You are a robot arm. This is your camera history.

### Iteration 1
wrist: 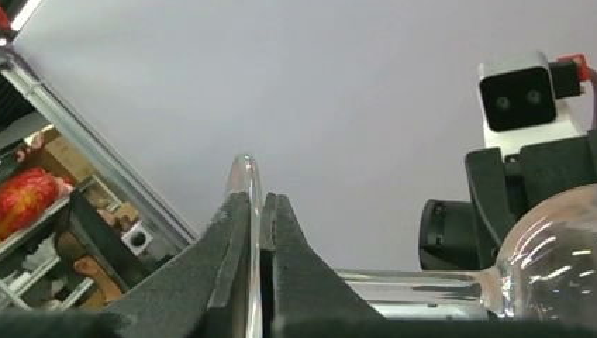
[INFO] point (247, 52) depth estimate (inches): 32.3
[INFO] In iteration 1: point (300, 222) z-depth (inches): 35.6

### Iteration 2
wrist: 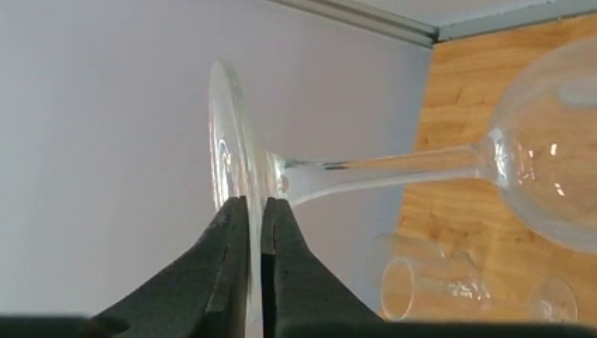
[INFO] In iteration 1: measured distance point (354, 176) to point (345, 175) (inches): 0.5
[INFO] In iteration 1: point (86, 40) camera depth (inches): 34.3
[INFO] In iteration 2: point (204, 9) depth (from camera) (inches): 34.2
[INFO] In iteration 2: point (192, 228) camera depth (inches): 35.3
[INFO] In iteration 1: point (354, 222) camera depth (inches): 34.8
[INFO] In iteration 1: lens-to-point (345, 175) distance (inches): 33.8
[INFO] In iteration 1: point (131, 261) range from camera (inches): 33.8
